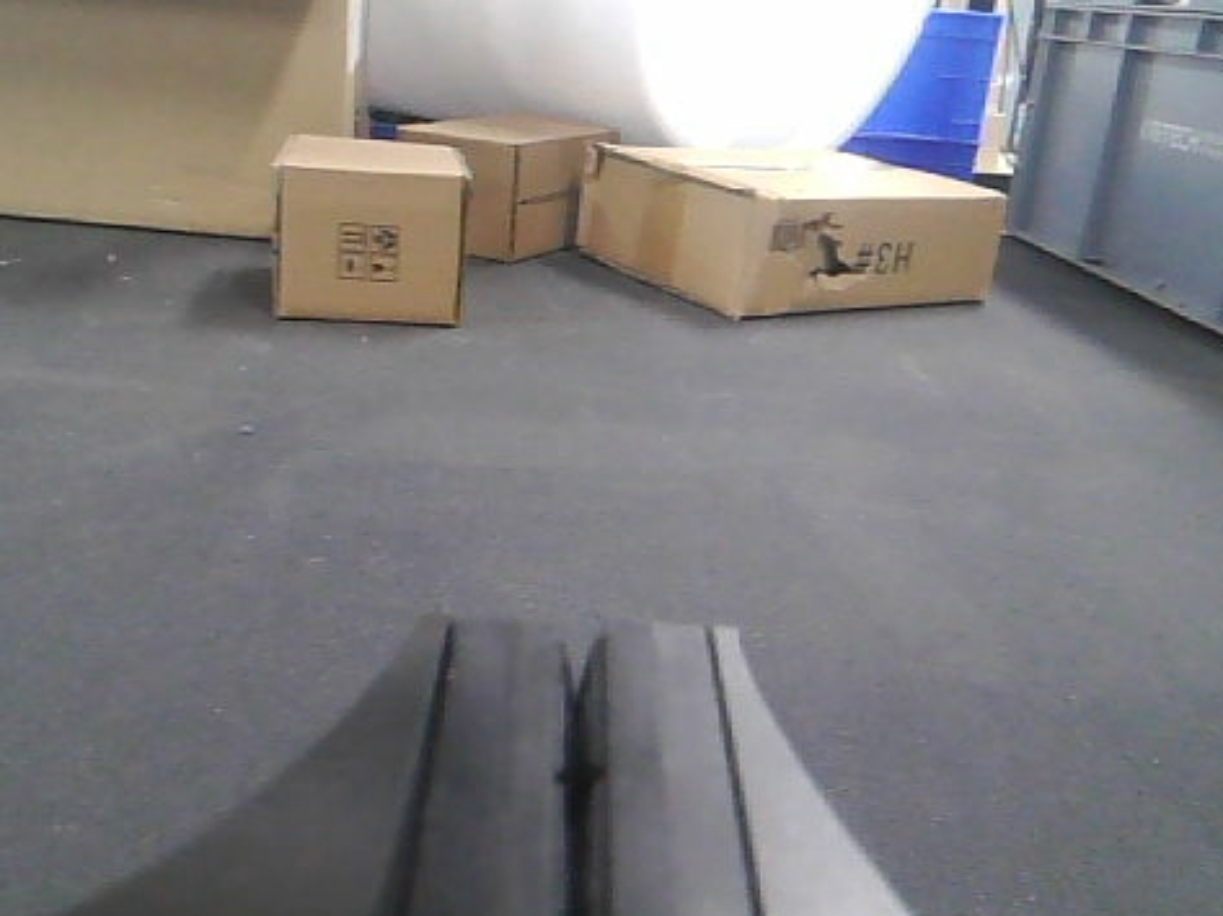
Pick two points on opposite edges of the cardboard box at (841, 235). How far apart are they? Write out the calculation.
Real size ≈ 31.8 cm
Edge pixels: (580, 229), (998, 239)
Size in pixels = √((998 - 580)² + (239 - 229)²) = 418 px
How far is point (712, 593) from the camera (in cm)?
48.3
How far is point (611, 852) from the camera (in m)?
0.083
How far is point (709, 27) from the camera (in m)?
1.076
